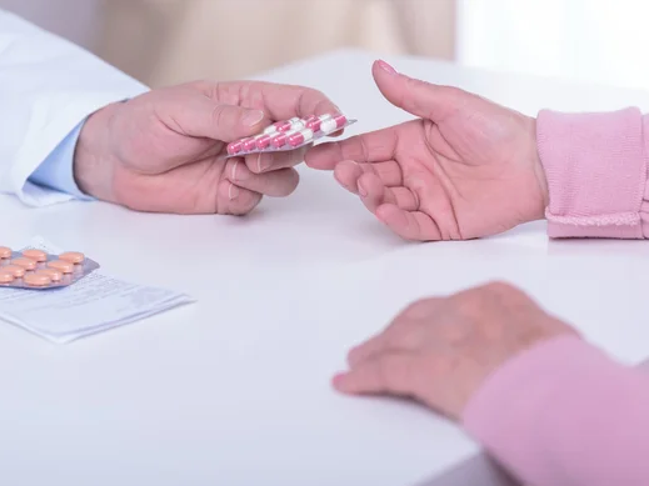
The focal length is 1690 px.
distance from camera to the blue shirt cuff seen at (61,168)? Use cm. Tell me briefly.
About 120.8 cm.

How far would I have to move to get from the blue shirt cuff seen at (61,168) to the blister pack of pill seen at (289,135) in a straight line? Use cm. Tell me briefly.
Somewhere around 20.6 cm.

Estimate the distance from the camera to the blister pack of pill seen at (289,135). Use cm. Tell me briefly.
Depth: 108.2 cm.

